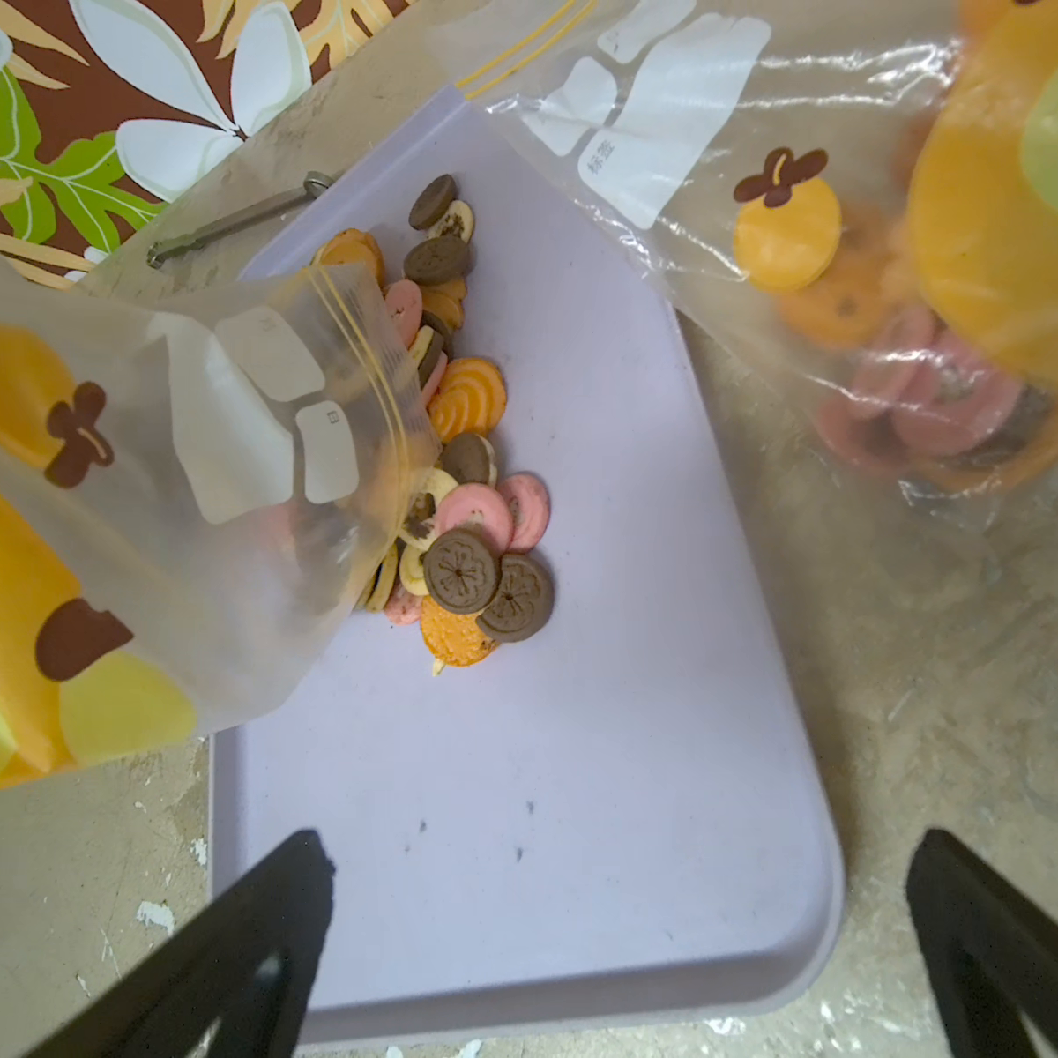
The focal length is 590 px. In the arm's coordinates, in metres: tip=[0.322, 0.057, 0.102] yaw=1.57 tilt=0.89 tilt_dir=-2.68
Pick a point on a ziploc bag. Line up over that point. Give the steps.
Ziploc bag: pixel (93, 497)
Going straight down, the gripper lands at: (768, 806)
Gap right in the image ≈ -0.116 m
Gap up in the image ≈ 0.065 m
Image right, in the arm's axes = (cos(yaw), sin(yaw)) = (cos(1.57), sin(1.57)) = (0.001, 1.000)
Image up, in the arm's axes = (-sin(yaw), cos(yaw)) = (-1.000, 0.001)
Move = gap right · image right + gap up · image up = -0.116 · (0.001, 1.000) + 0.065 · (-1.000, 0.001) = (-0.065, -0.116) m
Goal = tip + move = (0.322, 0.057) + (-0.065, -0.116) = (0.257, -0.059) m
Distance to move = √((-0.065)² + (-0.116)²) = 0.133 m
Lined up before moving (within 0.02 m)? 0.133 ≥ 0.02, so no
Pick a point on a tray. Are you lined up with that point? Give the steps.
Tray: pixel (569, 817)
Going straight down, the gripper lands at: (768, 806)
Gap right in the image ≈ -0.068 m
Gap up in the image ≈ -0.007 m
Image right, in the arm's axes = (cos(yaw), sin(yaw)) = (cos(1.57), sin(1.57)) = (0.001, 1.000)
Image up, in the arm's axes = (-sin(yaw), cos(yaw)) = (-1.000, 0.001)
Move = gap right · image right + gap up · image up = -0.068 · (0.001, 1.000) + (-0.007) · (-1.000, 0.001) = (0.007, -0.068) m
Goal = tip + move = (0.322, 0.057) + (0.007, -0.068) = (0.329, -0.011) m
Distance to move = √(0.007² + (-0.068)²) = 0.068 m
Lined up (within 0.02 m)? 0.068 ≥ 0.02, so no
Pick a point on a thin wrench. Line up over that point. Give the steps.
Thin wrench: pixel (316, 182)
Going straight down, the gripper lands at: (768, 806)
Gap right in the image ≈ -0.239 m
Gap up in the image ≈ 0.303 m
Image right, in the arm's axes = (cos(yaw), sin(yaw)) = (cos(1.57), sin(1.57)) = (0.001, 1.000)
Image up, in the arm's axes = (-sin(yaw), cos(yaw)) = (-1.000, 0.001)
Move = gap right · image right + gap up · image up = -0.239 · (0.001, 1.000) + 0.303 · (-1.000, 0.001) = (-0.303, -0.239) m
Goal = tip + move = (0.322, 0.057) + (-0.303, -0.239) = (0.019, -0.182) m
Distance to move = √((-0.303)² + (-0.239)²) = 0.386 m
Lined up before moving (within 0.02 m)? 0.386 ≥ 0.02, so no
